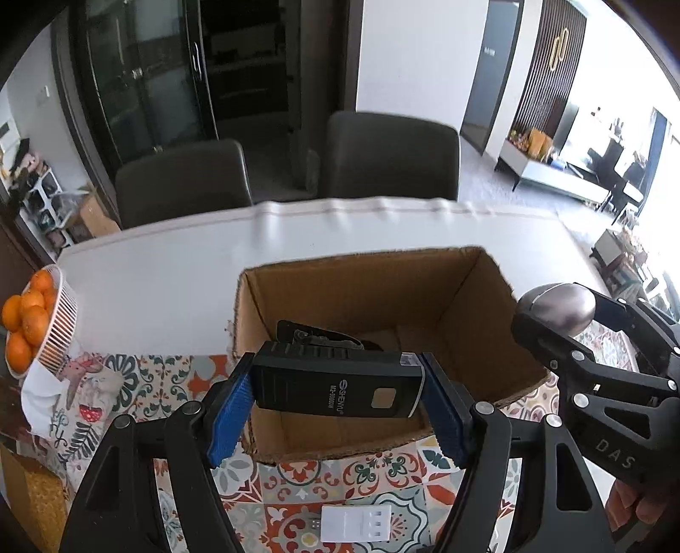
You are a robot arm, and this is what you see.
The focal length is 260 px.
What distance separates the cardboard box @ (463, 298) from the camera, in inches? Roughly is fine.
11 inches

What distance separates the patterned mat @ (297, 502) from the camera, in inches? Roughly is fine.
9 inches

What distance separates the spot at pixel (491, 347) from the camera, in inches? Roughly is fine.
9 inches

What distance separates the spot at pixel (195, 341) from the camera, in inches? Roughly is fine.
13 inches

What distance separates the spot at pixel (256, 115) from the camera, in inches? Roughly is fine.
99 inches

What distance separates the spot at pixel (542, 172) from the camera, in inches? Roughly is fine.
68 inches

